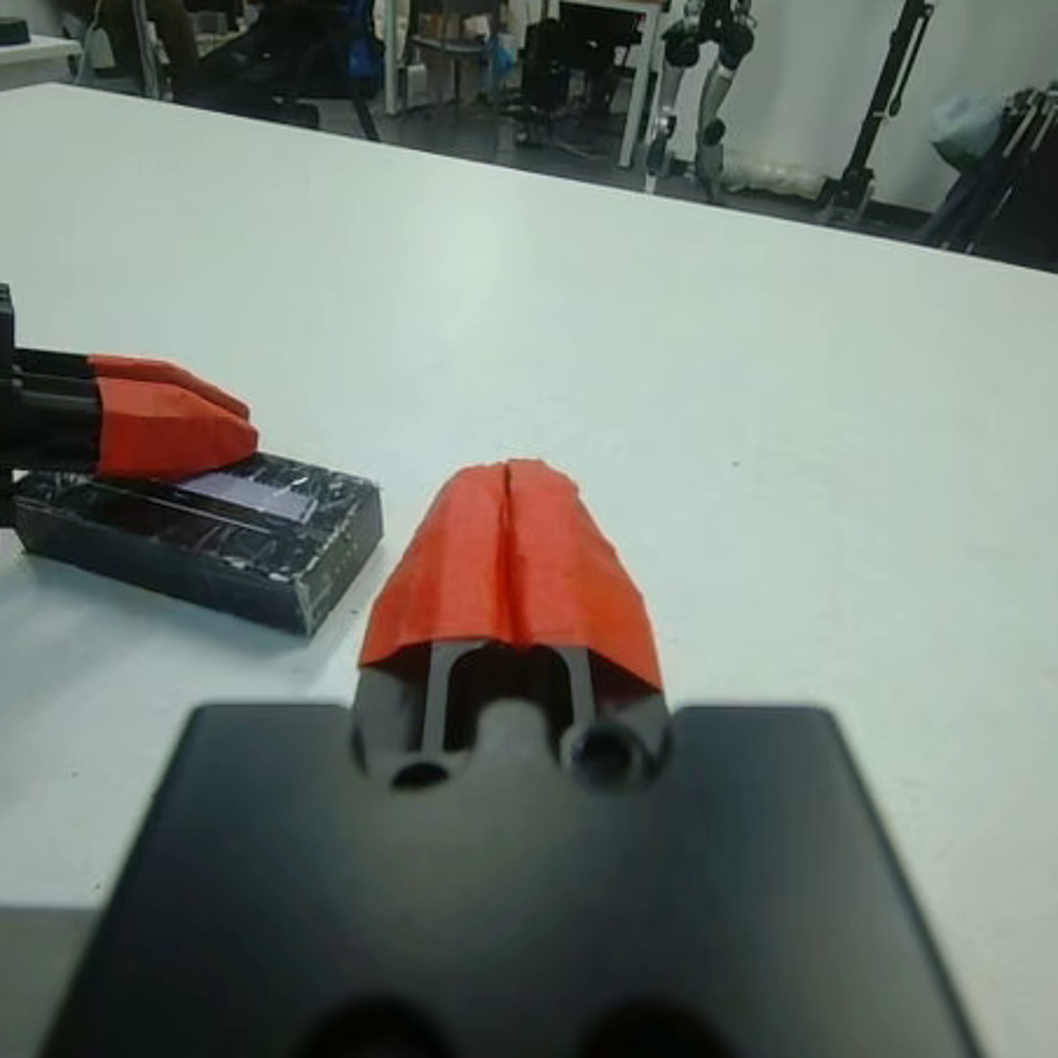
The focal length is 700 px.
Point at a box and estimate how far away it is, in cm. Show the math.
Location: (260, 539)
Opposite edges: (30, 474), (360, 564)
Size in the image = √((360 − 30)² + (564 − 474)²) = 342 px
Physical size ≈ 11.3 cm
Distance from the camera = focal length × physical size / size in the image = 700 × 11.3 / 342 = 23.1 cm
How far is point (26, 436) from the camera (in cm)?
18.8
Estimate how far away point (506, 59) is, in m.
3.440
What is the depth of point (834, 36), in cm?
268.4
